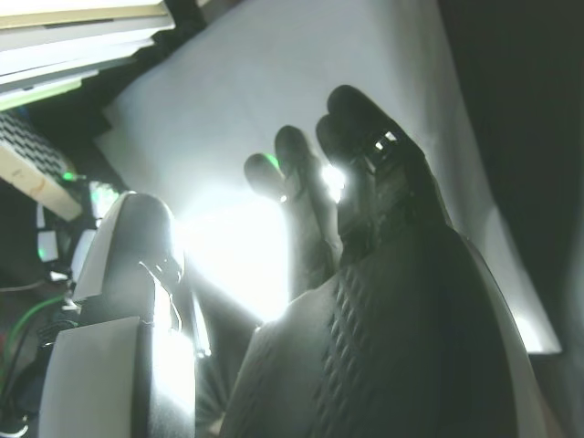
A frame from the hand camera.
Prompt: From this vantage point, how far off is the point at [113, 158]? Measure in mm.
Response: 522 millimeters

Prompt: At what distance from the camera does the point at [211, 142] appear? Measure in mm.
Response: 421 millimeters

Prompt: How far away from the viewer does the point at [182, 93] sit? Measure in mm.
Response: 396 millimeters

Prompt: How far is the point at [179, 40] from where the picture was taken? Measure in mm.
Response: 356 millimeters

Prompt: Looking at this photo, what's the depth of the point at [243, 15]? Measure in mm.
Response: 315 millimeters

Prompt: If you stretched a string from the point at [113, 158] straight to the point at [243, 15], how long would it be? Measure in mm.
Response: 357 millimeters

